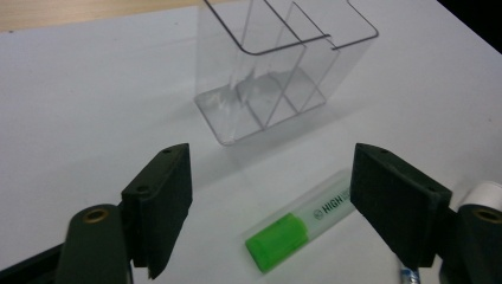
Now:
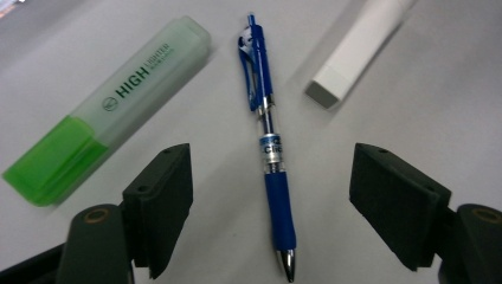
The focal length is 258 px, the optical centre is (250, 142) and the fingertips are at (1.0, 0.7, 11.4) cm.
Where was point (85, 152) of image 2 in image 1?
[301, 241]
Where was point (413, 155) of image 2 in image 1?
out of view
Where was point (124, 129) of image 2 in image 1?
[320, 232]
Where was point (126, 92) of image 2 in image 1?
[328, 210]
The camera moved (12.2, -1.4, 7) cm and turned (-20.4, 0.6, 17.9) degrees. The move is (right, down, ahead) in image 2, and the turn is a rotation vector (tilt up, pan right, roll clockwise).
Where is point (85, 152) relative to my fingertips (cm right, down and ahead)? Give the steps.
In image 1: (301, 241)
Lens distortion: small
With the camera's turn undone = (301, 241) rotated by (20.4, -0.6, -17.9) degrees = (308, 128)
Parallax in x = 308 − 85 = 223 px
Pixels from centre = 308 − 250 = 58 px
Depth = (focal length × move right − pixels from centre × move ahead) / parallax = (258 × 12.2 − 58 × 7) / 223 = (3147.6 − 406) / 223 = 2741.6 / 223 = 12.3 cm
Right of the camera = (x − centre x) × depth / focal length = (85 − 250) × 12.3 / 258 = -7.9 cm
Down from the camera = (y − centre y) × depth / focal length = (152 − 142) × 12.3 / 258 = 0.5 cm
From the fingertips = (right, down, depth) − fingertips = (-7.9, 0.5, 12.3) − (1.0, 0.7, 11.4) = (-8.9, -0.2, 0.9) cm
Between the fingers? no
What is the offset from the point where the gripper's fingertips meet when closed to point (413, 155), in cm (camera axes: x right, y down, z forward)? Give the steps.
In image 1: out of view, so can't triangulate
Depth by eye ≈ 15.4 cm
Right of the camera = (x − centre x) × depth / focal length = (413 − 250) × 15.4 / 258 = 9.7 cm
Down from the camera = (y − centre y) × depth / focal length = (155 − 142) × 15.4 / 258 = 0.8 cm
From the fingertips = (right, down, depth) − fingertips = (9.7, 0.8, 15.4) − (1.0, 0.7, 11.4) = (8.7, 0.1, 4.0) cm
Between the fingers? no
